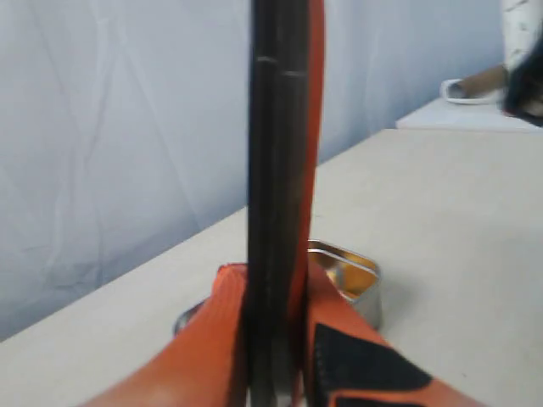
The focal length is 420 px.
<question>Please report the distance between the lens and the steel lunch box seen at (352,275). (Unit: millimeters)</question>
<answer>514 millimeters</answer>
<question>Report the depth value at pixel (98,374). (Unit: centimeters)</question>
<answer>52.6 centimeters</answer>
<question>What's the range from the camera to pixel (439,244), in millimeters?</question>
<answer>601 millimeters</answer>
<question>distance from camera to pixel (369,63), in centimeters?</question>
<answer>109.7 centimeters</answer>
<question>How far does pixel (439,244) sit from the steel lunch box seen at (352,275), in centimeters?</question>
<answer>16.7 centimeters</answer>
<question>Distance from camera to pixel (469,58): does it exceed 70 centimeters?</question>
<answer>yes</answer>
